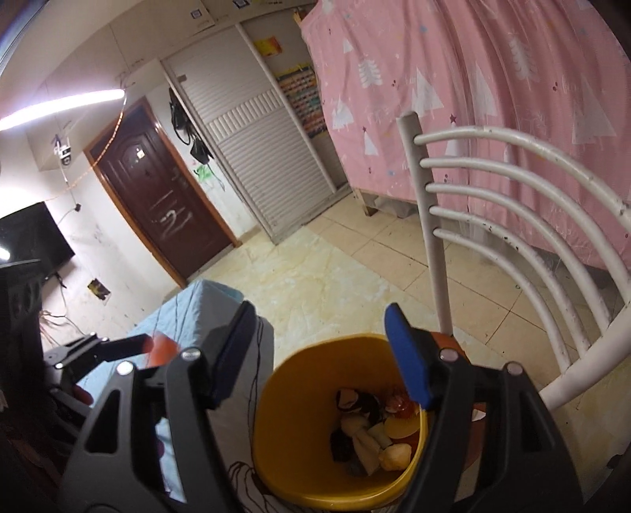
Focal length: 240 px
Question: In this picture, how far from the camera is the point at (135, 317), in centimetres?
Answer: Its depth is about 164.3 cm.

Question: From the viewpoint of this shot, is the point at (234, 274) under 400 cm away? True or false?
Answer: True

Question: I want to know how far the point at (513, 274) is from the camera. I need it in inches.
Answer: It's roughly 7.8 in from the lens.

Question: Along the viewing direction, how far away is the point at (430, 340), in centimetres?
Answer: Its depth is about 8.4 cm.

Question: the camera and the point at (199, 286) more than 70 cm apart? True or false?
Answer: False

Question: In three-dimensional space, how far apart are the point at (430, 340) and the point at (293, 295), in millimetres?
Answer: Roughly 1438 mm in a straight line.

